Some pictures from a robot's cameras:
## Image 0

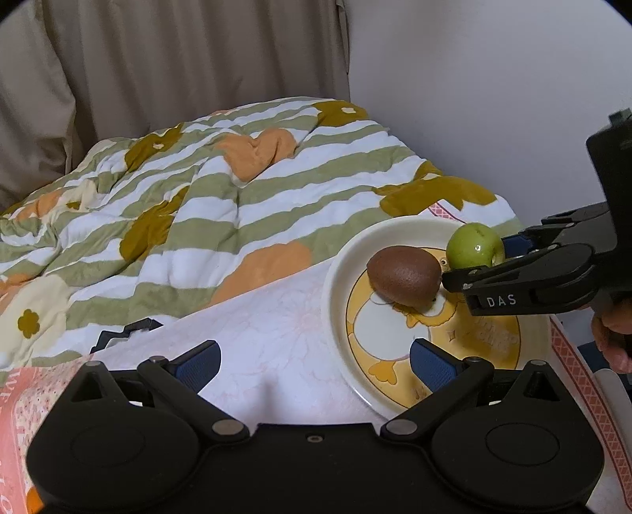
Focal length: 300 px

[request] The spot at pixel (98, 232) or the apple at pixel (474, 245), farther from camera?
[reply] the spot at pixel (98, 232)
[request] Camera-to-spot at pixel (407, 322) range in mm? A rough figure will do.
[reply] 237 mm
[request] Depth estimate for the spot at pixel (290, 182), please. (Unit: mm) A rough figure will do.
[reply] 677 mm
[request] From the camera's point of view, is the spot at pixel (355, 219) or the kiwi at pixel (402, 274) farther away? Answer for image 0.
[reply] the spot at pixel (355, 219)
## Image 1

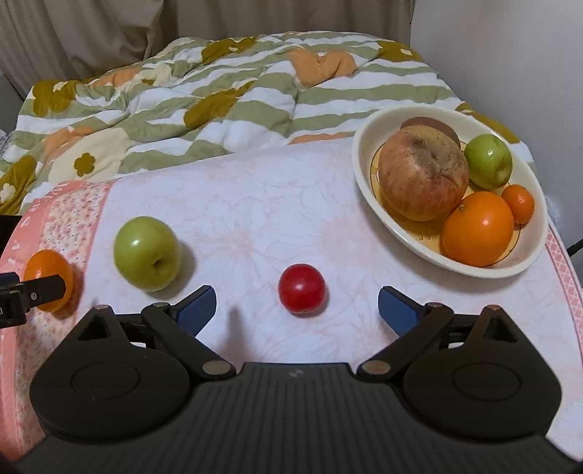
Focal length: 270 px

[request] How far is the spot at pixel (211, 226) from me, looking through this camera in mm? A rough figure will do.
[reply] 221 mm
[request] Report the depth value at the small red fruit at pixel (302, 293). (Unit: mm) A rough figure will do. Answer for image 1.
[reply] 166 mm
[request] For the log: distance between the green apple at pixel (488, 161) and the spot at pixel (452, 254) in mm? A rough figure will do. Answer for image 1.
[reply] 103 mm
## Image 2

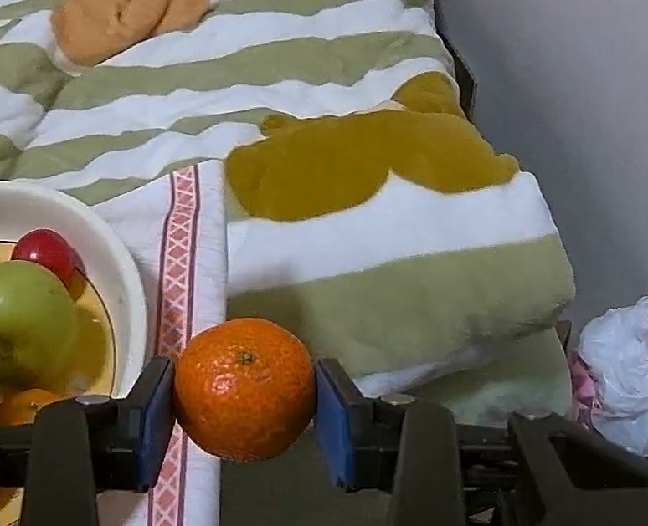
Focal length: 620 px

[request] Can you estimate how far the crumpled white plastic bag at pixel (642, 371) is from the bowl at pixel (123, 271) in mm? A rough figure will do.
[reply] 504 mm
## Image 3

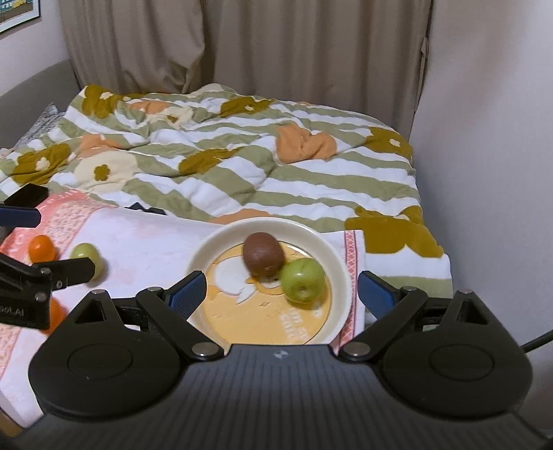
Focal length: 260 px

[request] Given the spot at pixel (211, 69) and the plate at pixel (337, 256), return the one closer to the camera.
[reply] the plate at pixel (337, 256)
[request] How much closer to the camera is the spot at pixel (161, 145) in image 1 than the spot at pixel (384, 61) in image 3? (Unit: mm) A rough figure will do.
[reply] 490 mm
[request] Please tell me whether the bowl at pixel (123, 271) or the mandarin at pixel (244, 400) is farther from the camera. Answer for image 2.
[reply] the bowl
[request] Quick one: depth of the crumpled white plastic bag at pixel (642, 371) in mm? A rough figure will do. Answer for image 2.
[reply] 547 mm
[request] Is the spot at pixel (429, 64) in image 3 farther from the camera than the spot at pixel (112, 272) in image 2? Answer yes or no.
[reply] yes
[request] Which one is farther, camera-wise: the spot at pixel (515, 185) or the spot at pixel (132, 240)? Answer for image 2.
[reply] the spot at pixel (515, 185)
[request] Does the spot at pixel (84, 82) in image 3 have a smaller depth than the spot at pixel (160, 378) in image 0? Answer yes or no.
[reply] no
